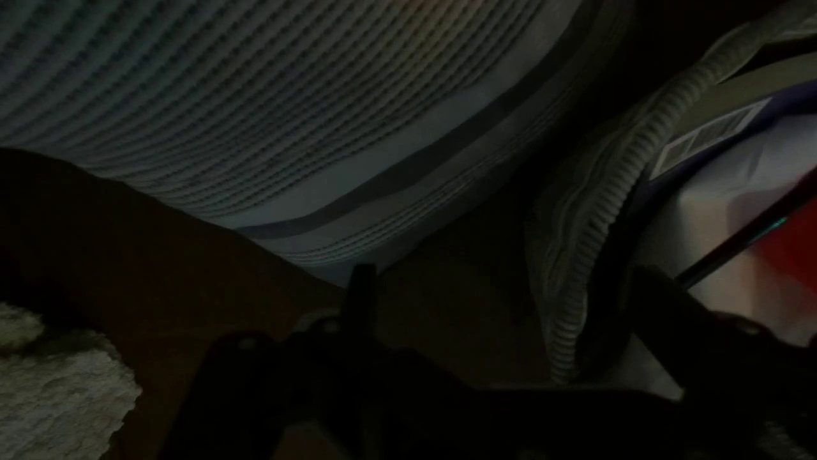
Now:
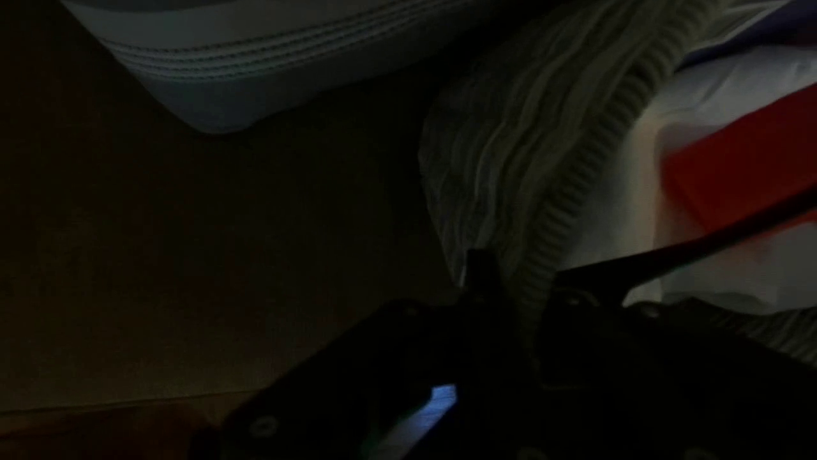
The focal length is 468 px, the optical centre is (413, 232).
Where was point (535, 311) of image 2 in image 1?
on the gripper
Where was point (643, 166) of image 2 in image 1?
[710, 246]
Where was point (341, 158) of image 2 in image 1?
[457, 273]
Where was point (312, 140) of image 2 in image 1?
[430, 266]
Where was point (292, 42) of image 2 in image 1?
[392, 223]
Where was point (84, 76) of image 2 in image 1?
[265, 266]
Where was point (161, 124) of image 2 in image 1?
[319, 284]
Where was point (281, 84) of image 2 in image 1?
[393, 247]
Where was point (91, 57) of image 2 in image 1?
[267, 252]
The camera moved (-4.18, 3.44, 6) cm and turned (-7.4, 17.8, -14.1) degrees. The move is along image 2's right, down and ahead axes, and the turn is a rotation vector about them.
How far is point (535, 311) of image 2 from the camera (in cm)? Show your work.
Match in image 1: it moves with the camera, so can't triangulate
Depth ≈ 13.3 cm
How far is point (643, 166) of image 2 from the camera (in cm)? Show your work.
Match in image 1: (710, 246)
Lens distortion: small
With the camera's turn undone = (710, 246) rotated by (7.4, -17.8, 14.1) degrees = (532, 234)
Shift in x = 532 - 643 = -111 px
Pixels from centre = 532 - 413 = 119 px
Depth = (focal length × move right - pixels from centre × move ahead) / shift = (468 × (-4.18) - 119 × 6) / (-111) = (-1956.24 - 714) / (-111) = -2670.24 / (-111) = 24.1 cm
